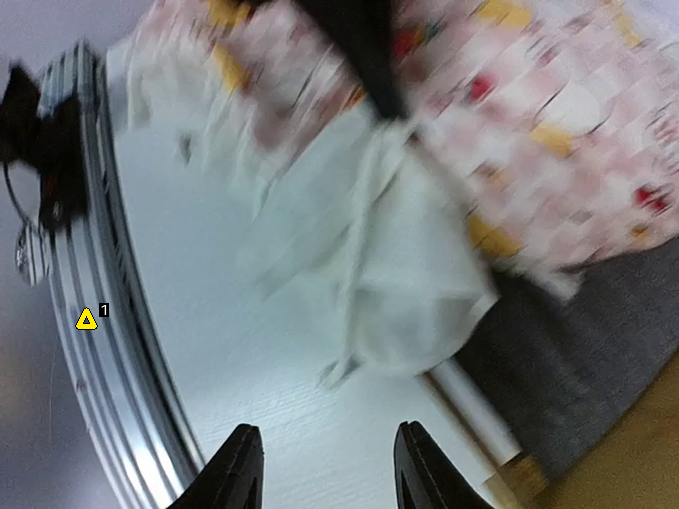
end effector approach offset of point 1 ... 207 mm.
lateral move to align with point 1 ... Left: 262 mm.
